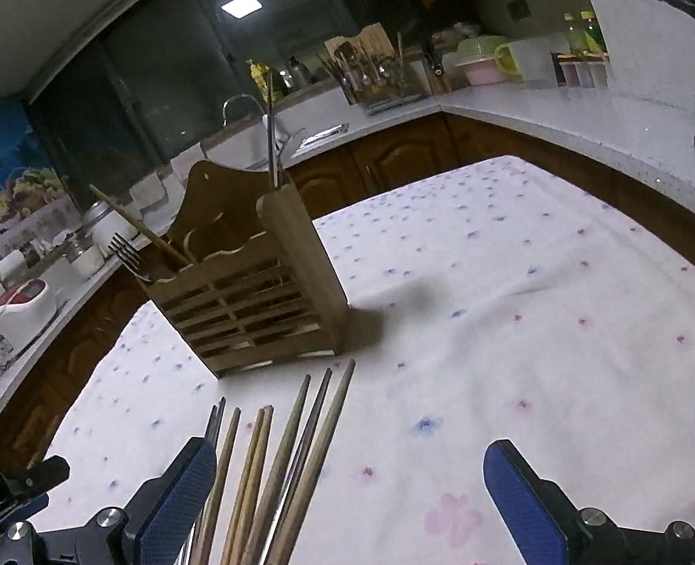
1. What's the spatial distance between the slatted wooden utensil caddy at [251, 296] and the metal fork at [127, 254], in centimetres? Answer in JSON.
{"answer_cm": 12.1}
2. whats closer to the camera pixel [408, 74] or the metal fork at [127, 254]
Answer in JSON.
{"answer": "metal fork at [127, 254]"}
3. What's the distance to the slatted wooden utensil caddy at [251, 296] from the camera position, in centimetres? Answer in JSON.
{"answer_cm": 27.9}
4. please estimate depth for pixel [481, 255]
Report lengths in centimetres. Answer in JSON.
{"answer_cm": 33.0}
